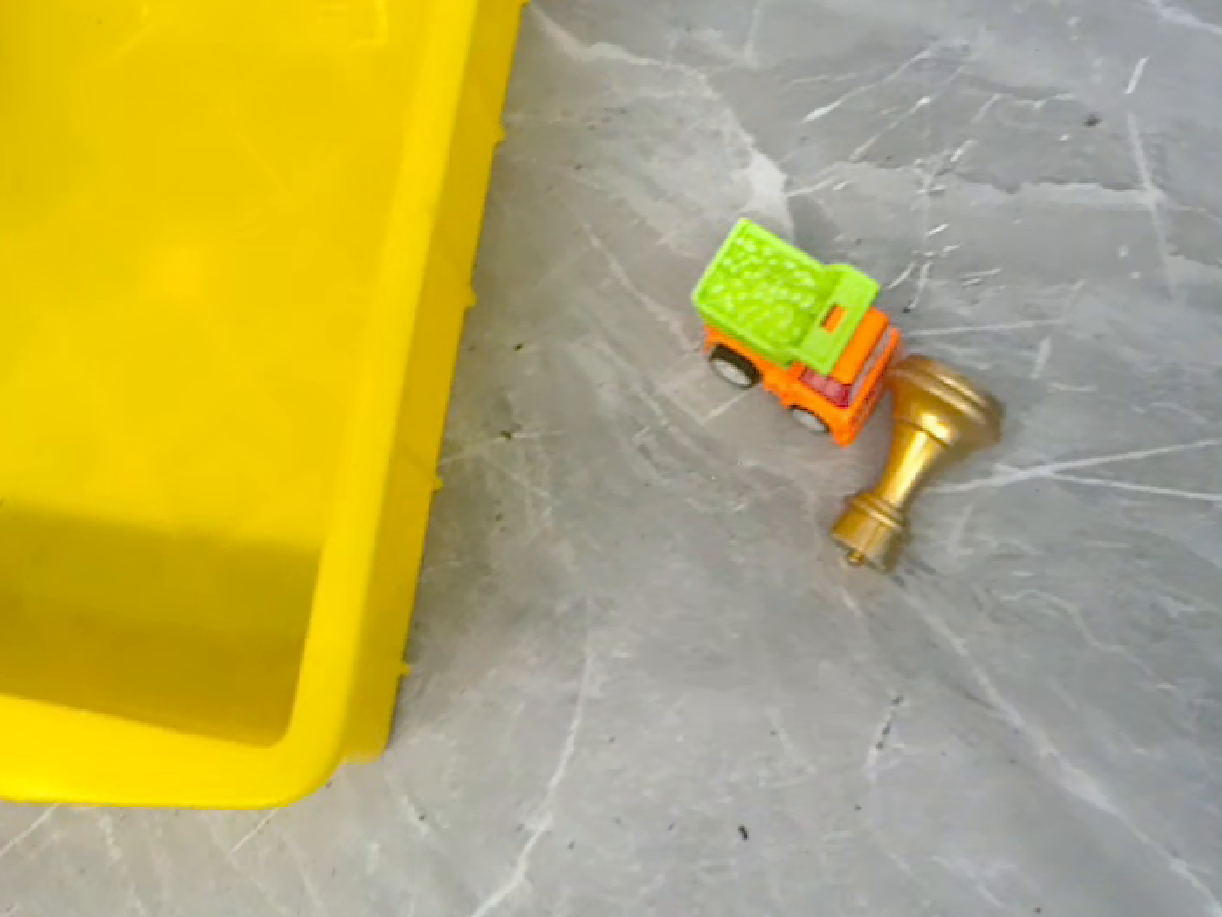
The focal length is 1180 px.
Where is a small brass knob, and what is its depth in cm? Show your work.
Pixel: (947, 420)
Opposite edges: (884, 567), (957, 373)
Apparent size = √((957 - 884)² + (567 - 373)²) = 207 px
Physical size ≈ 4.5 cm
Depth = focal length × physical size / apparent size = 1180 × 4.5 / 207 = 25.7 cm
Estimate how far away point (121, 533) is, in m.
0.302
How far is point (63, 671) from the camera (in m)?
0.293
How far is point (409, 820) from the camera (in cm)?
27.6
